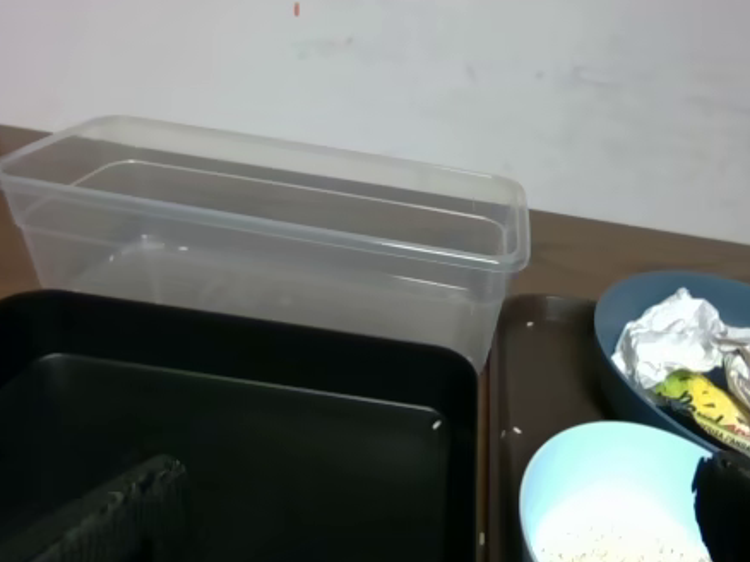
Looking through the camera, the white bowl at (610, 472) is about 11.1 inches away.
Looking through the camera, the black tray at (312, 420) is about 12.5 inches away.
From the hand's current position, the white bowl at (610, 472) is to the right.
The left/right displacement of the black tray at (312, 420) relative to the tool tip is 2.9 inches to the left.
